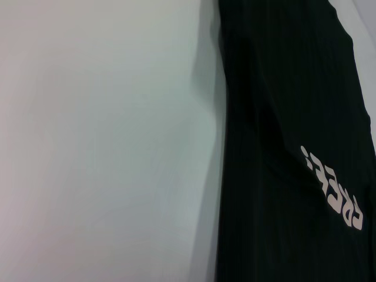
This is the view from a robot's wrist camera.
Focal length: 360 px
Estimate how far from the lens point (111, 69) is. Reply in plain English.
Somewhere near 7.4 in.
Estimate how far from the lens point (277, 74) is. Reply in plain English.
Somewhere near 14.9 in.
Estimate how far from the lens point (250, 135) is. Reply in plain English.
Somewhere near 10.9 in.
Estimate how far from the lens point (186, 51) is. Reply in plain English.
Somewhere near 10.0 in.
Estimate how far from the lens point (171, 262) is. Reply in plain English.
Somewhere near 7.2 in.
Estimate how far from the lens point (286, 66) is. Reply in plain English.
Somewhere near 16.0 in.
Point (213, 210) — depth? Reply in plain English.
Around 8.8 in.
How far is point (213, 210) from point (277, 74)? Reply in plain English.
Roughly 8.2 in in a straight line.
